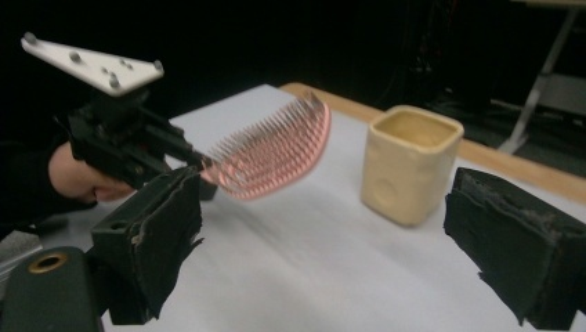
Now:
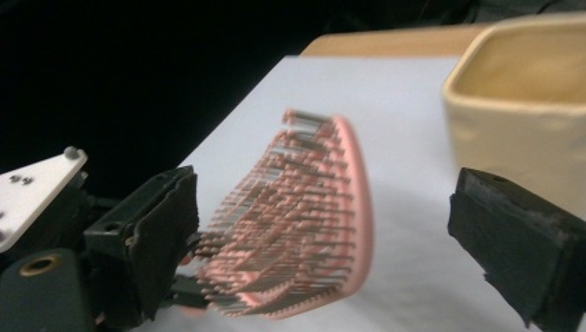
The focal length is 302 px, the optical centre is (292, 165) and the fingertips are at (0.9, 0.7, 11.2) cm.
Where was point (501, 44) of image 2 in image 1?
[405, 118]
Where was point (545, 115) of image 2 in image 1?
[410, 149]
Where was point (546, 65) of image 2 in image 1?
[423, 138]
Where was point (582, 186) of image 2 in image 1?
[419, 200]
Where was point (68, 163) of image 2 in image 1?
[154, 69]
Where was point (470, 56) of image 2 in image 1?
[389, 115]
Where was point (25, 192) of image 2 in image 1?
[128, 73]
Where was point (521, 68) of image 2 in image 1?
[411, 136]
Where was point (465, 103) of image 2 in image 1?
[378, 133]
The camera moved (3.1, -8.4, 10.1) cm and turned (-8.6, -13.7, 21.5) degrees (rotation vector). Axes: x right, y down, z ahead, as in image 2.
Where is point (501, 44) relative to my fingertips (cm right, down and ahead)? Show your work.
Same point in image 1: (405, 118)
Lens distortion: small
Without the rotation = (405, 118) rotated by (8.6, 13.7, -21.5) degrees = (463, 1)
Disparity in y = 1 - 44 = -43 px
Pixels from centre = 1 - 165 = -164 px
Depth = (focal length * move down - pixels from centre * move ahead) / disparity = (302 * (-8.4) - (-164) * 10.1) / (-43) = (-2536.8 - (-1656.4)) / (-43) = -880.4 / (-43) = 20.5 cm
Right of the camera = (x - centre x) * depth / focal length = (501 - 292) * 20.5 / 302 = 14.2 cm
Down from the camera = (y - centre y) * depth / focal length = (44 - 165) * 20.5 / 302 = -8.2 cm
Offset = (right, down, depth) - fingertips = (14.2, -8.2, 20.5) - (0.9, 0.7, 11.2) = (13.3, -8.9, 9.3) cm
Between the fingers? no
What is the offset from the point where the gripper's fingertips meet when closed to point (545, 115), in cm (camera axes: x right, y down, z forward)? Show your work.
Same point in image 1: (410, 149)
Lens distortion: small
Without the rotation = (410, 149) rotated by (8.6, 13.7, -21.5) degrees = (481, 34)
Disparity in y = 34 - 115 = -81 px
Pixels from centre = 34 - 165 = -131 px
Depth = (focal length * move down - pixels from centre * move ahead) / disparity = (302 * (-8.4) - (-131) * 10.1) / (-81) = (-2536.8 - (-1323.1)) / (-81) = -1213.7 / (-81) = 15.0 cm
Right of the camera = (x - centre x) * depth / focal length = (545 - 292) * 15.0 / 302 = 12.6 cm
Down from the camera = (y - centre y) * depth / focal length = (115 - 165) * 15.0 / 302 = -2.5 cm
Offset = (right, down, depth) - fingertips = (12.6, -2.5, 15.0) - (0.9, 0.7, 11.2) = (11.7, -3.2, 3.8) cm
Between the fingers? no
